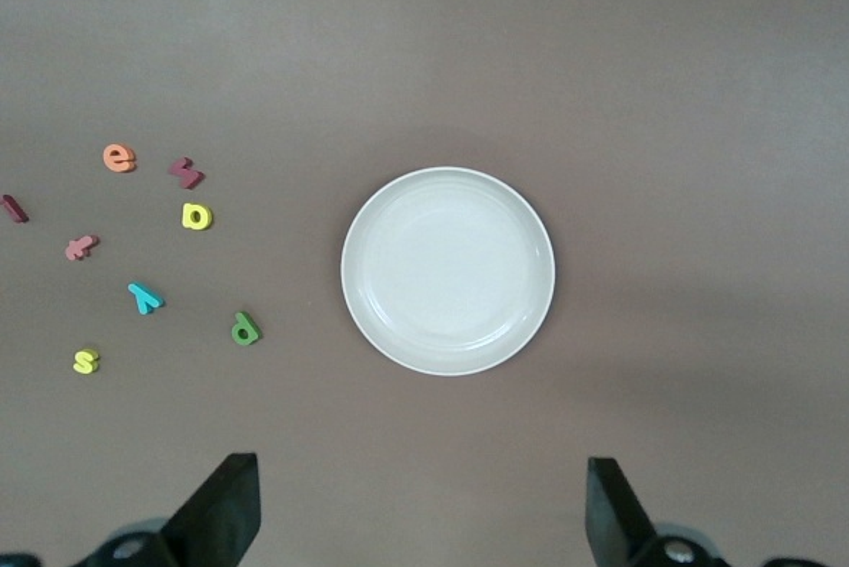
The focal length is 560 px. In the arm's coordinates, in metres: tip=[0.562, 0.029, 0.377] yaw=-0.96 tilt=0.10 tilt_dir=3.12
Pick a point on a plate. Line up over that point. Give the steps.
Plate: pixel (447, 267)
Going straight down, the gripper lands at: (472, 253)
Error right in the image ≈ -0.023 m
Error up in the image ≈ -0.014 m
Image right, in the arm's axes = (cos(yaw), sin(yaw)) = (cos(-0.96), sin(-0.96)) = (0.574, -0.819)
Image up, in the arm's axes = (-sin(yaw), cos(yaw)) = (0.819, 0.574)
Move = error right * image right + error up * image up = -0.023 * (0.574, -0.819) + (-0.014) * (0.819, 0.574) = (-0.025, 0.011) m
New position = tip + move = (0.562, 0.029) + (-0.025, 0.011) = (0.537, 0.040) m
Length of the move = sqrt((-0.025)^2 + 0.011^2) = 0.027 m
Lined up before the move (within 0.02 m)? 0.027 >= 0.02, so no
